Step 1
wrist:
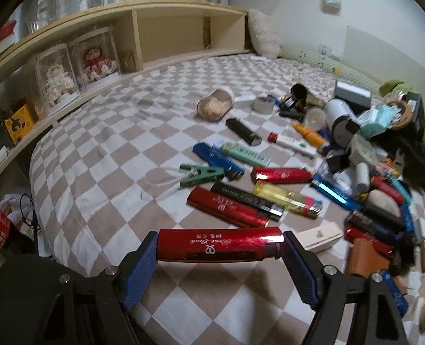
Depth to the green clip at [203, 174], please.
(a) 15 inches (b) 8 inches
(b)
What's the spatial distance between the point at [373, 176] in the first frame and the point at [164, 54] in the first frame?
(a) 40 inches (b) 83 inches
(a)
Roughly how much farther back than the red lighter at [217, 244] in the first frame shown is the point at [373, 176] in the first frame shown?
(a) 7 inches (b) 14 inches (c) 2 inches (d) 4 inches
(d)
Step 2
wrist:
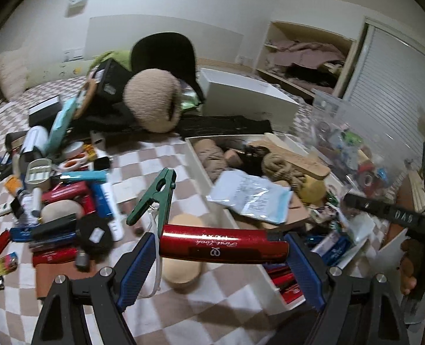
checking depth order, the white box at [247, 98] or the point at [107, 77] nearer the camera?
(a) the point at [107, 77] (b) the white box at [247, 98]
(a)
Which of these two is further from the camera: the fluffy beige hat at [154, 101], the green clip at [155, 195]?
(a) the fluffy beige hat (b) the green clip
(a)
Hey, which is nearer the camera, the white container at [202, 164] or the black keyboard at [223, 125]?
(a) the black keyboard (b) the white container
(b)
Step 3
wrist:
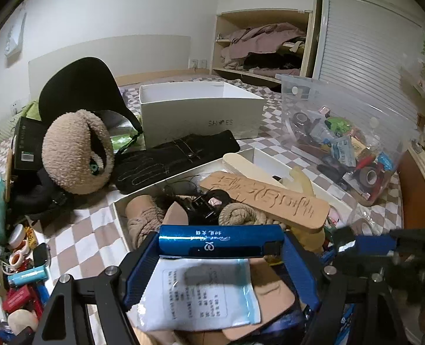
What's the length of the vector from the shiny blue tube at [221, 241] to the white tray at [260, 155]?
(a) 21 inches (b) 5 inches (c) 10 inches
(c)
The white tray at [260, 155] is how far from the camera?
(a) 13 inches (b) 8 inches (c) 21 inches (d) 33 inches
(a)
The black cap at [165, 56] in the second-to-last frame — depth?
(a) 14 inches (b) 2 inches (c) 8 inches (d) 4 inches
(a)
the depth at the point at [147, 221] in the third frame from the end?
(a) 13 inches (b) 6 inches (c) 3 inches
(b)
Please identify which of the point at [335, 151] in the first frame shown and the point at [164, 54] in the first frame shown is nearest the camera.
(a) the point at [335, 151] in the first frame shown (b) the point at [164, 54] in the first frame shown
(a)
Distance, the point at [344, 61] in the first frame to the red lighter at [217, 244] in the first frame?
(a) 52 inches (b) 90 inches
(a)
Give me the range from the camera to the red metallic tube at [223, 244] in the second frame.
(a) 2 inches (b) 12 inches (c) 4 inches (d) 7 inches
(c)
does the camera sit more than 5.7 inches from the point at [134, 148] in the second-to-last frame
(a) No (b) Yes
(b)
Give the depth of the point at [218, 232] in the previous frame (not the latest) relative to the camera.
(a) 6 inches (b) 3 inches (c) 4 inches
(c)
